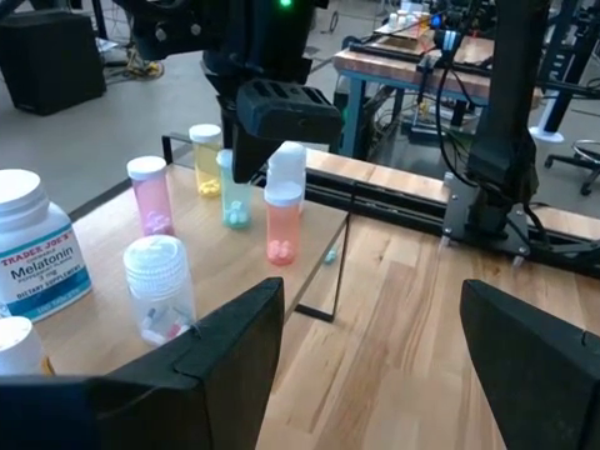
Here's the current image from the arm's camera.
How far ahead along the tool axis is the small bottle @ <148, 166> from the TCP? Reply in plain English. Looks like 0.194m.
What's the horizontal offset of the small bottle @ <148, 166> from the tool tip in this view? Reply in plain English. It's 0.154m to the left.
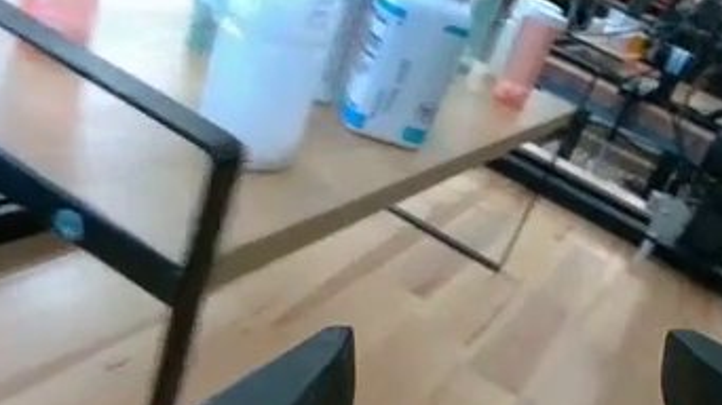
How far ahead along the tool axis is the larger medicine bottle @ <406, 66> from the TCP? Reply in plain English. Looks like 0.183m.
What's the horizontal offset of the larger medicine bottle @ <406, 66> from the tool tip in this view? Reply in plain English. It's 0.032m to the left.
